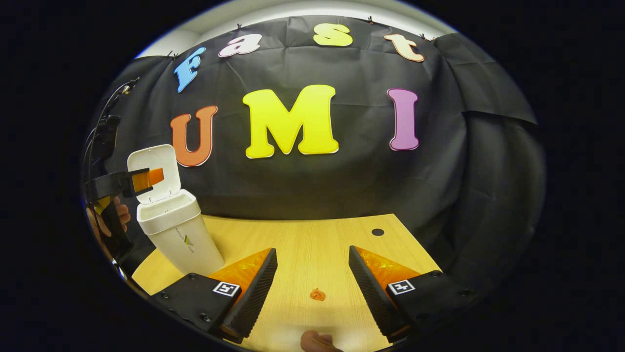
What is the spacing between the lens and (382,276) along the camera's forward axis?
83 mm

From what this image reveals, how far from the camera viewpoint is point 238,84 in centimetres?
49.2

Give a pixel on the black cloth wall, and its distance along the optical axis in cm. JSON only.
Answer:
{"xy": [341, 181], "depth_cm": 63.3}

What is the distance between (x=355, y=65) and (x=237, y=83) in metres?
0.513

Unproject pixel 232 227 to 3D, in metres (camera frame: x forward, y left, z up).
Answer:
(0.665, 0.400, -0.251)

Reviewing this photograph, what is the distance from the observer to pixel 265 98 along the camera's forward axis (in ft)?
1.682

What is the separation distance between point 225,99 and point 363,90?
57.7 centimetres

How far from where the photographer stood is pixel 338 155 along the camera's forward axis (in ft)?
1.921

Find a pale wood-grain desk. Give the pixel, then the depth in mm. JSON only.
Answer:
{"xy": [312, 244], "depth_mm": 560}

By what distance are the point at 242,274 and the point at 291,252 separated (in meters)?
0.480

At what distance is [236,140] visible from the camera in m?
0.565

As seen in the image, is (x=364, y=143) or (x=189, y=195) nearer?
(x=189, y=195)

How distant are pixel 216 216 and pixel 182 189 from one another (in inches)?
14.71

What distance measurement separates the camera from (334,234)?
0.614m

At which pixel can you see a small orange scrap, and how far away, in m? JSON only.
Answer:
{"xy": [317, 294], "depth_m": 0.327}

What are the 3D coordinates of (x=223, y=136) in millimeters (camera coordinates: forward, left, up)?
(558, 382, 217)

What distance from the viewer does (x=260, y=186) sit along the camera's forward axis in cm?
63.9

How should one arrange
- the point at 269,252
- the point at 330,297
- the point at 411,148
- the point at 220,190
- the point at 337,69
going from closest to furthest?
the point at 269,252 < the point at 330,297 < the point at 337,69 < the point at 411,148 < the point at 220,190

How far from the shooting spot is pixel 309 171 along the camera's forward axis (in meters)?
0.609

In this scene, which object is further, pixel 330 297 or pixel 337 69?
pixel 337 69
